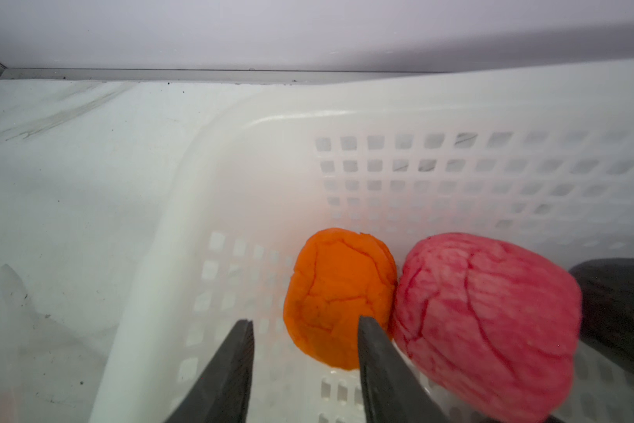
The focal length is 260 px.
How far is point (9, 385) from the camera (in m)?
0.205
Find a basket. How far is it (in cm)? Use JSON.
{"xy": [534, 157], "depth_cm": 9.7}
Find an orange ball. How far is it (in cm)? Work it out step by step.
Pixel: (344, 279)
Edge pixels: (288, 288), (391, 309)
Span in the image = √((391 - 288)² + (309 - 288)²) = 105 px
Actual span ≈ 4.7 cm
Distance = focal length × actual span / span in the image = 260 × 4.7 / 105 = 11.6 cm
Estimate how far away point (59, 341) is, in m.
0.208
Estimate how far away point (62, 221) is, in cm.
25.2
